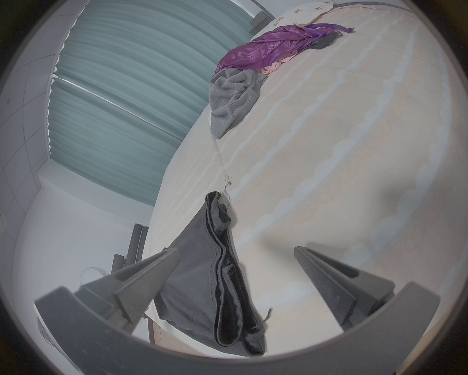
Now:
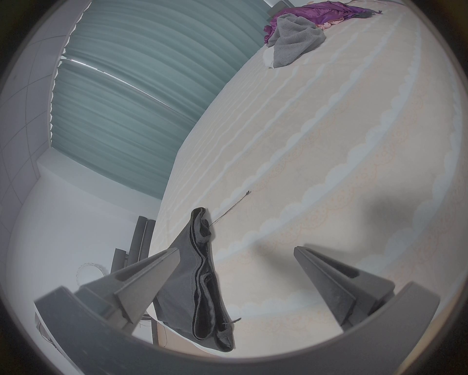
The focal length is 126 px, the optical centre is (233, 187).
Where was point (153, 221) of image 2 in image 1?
[147, 228]
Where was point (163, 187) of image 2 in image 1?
[156, 196]
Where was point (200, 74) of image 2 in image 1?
[183, 95]
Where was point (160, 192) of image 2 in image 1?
[152, 200]
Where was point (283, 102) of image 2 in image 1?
[195, 198]
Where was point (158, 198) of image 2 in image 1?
[151, 205]
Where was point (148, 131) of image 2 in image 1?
[139, 148]
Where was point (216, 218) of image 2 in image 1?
hidden
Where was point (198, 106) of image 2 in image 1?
[183, 125]
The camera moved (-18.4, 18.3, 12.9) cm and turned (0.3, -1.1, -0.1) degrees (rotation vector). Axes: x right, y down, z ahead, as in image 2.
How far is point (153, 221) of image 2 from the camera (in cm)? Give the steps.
Match in image 1: (147, 228)
Lens distortion: too large to triangulate
Estimated depth ~ 195.6 cm
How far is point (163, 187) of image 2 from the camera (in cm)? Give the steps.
Match in image 1: (156, 196)
Lens distortion: too large to triangulate
Estimated depth ~ 210.2 cm
